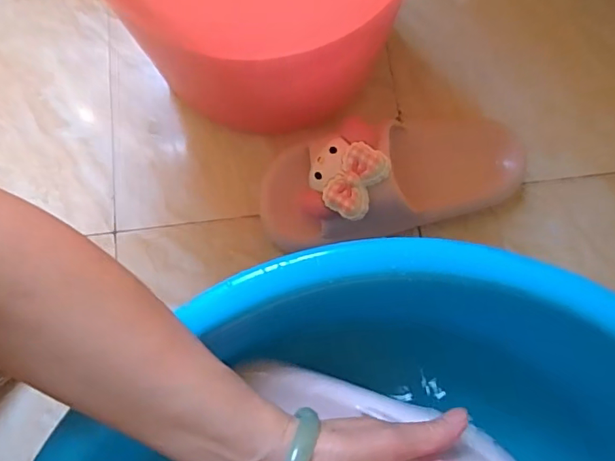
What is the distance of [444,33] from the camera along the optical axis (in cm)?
55.3

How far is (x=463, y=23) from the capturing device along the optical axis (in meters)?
0.556

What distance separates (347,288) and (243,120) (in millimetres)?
242

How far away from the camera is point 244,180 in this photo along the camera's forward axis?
0.503 metres

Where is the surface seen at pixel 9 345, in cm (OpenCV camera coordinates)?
(-14.1, 5.4, 23.6)

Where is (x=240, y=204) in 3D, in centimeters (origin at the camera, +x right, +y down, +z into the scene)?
(-6.7, -2.6, 49.9)

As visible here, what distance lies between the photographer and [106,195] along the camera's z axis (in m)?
0.513

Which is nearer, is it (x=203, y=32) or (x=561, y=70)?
(x=203, y=32)

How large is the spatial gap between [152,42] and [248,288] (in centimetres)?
20.0

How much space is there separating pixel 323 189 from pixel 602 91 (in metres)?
0.343

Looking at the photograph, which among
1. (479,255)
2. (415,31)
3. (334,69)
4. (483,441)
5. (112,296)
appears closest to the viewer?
(112,296)

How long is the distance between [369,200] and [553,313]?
0.168 meters

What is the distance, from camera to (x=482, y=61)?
54.7 cm

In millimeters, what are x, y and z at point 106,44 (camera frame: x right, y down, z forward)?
(-220, -204, 547)

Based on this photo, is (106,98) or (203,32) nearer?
(203,32)

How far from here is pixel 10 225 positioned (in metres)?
0.232

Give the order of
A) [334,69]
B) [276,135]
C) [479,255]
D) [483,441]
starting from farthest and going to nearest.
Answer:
[276,135] > [334,69] > [483,441] > [479,255]

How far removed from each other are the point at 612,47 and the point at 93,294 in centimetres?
58.8

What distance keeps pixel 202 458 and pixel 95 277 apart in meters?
0.113

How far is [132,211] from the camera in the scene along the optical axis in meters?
0.507

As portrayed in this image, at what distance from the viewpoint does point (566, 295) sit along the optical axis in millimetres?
303

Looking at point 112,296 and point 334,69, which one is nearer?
point 112,296

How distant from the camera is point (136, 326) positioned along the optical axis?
251 mm
